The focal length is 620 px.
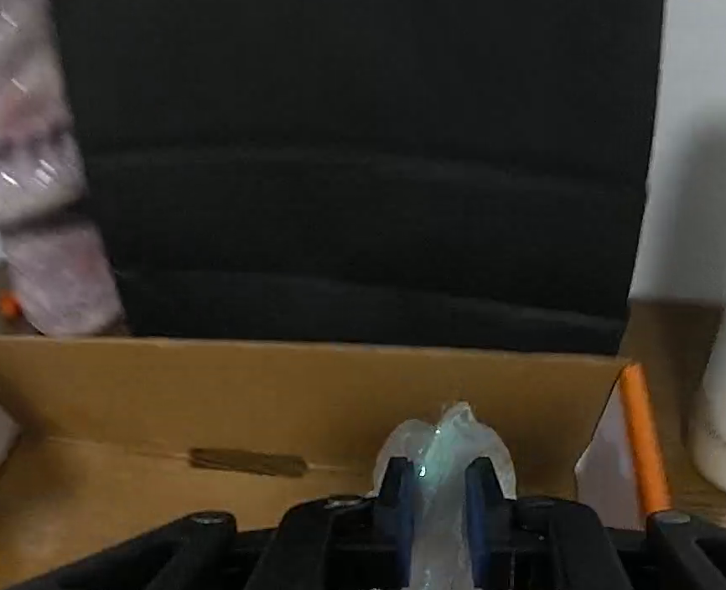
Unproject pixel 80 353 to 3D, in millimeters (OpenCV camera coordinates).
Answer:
(-125, 24, 255)

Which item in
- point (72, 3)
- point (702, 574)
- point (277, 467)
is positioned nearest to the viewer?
point (702, 574)

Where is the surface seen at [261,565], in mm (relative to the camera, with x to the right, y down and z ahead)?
(-14, 34, 74)

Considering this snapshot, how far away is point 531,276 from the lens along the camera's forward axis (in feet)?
0.764

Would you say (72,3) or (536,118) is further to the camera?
(72,3)

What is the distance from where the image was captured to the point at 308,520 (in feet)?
0.287

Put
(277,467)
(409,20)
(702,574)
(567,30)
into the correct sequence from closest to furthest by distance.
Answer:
(702,574)
(567,30)
(409,20)
(277,467)

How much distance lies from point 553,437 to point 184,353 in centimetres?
15.0

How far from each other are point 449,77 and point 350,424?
13.8cm

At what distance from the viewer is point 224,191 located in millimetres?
262

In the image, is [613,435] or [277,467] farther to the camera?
[277,467]

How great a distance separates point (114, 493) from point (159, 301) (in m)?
0.100

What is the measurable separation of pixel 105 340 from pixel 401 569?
0.199 m

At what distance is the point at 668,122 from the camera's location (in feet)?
0.939

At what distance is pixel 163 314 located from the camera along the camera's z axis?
318 mm

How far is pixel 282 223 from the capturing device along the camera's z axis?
10.36 inches

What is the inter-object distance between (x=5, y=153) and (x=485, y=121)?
0.240 m

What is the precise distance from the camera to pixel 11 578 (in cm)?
24.6

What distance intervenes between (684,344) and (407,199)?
0.192 meters

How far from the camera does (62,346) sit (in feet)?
0.837

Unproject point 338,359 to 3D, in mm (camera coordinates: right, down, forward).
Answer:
(-9, 24, 227)

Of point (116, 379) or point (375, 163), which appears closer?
point (375, 163)

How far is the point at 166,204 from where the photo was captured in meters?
0.276
